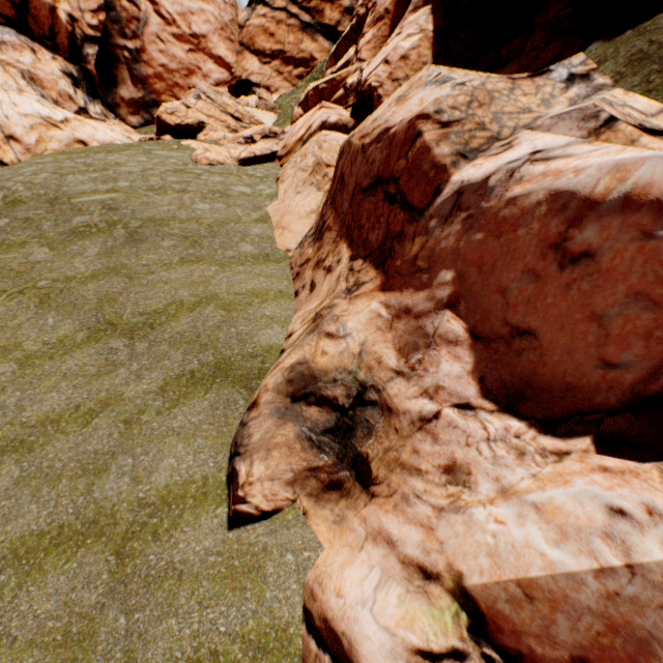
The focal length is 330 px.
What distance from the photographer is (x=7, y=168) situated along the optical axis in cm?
1922

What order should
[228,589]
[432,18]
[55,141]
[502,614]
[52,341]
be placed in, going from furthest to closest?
[55,141] → [432,18] → [52,341] → [228,589] → [502,614]

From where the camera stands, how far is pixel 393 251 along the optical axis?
8.00m

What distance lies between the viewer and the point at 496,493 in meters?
4.96

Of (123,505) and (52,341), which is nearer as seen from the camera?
(123,505)

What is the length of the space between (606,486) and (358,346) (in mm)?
4882

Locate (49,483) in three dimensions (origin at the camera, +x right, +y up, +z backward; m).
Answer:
(-6.63, -3.56, -7.79)

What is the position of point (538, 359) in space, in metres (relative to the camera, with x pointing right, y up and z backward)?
(3.32, -0.46, -5.33)

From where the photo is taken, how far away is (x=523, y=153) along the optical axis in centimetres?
575

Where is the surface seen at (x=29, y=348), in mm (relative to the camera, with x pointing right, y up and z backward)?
(-9615, -544, -10555)

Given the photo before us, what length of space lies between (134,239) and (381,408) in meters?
13.1

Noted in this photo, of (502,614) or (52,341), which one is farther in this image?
(52,341)

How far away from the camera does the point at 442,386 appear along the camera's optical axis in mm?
6125

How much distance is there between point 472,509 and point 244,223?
14391 mm

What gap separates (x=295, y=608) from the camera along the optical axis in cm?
582

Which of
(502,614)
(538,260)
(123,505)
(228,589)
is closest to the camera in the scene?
(502,614)

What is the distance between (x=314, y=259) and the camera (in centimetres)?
1141

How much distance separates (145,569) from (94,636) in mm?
1173

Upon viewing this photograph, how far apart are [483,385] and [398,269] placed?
3.25 meters

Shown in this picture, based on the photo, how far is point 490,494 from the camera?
501 centimetres

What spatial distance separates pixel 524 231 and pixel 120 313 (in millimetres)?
11821

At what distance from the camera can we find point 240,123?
93.6ft

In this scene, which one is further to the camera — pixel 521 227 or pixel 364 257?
pixel 364 257
